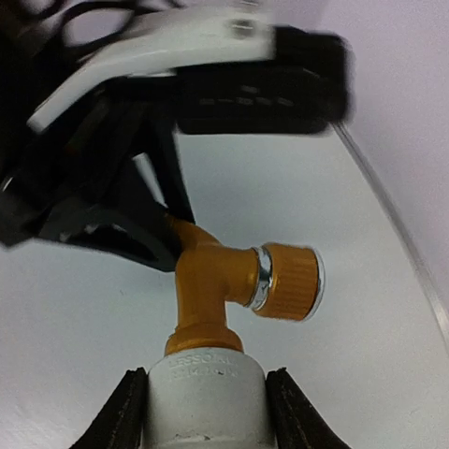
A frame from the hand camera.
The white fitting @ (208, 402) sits 74 millimeters from the camera.
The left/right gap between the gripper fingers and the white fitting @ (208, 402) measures 2 millimeters left.
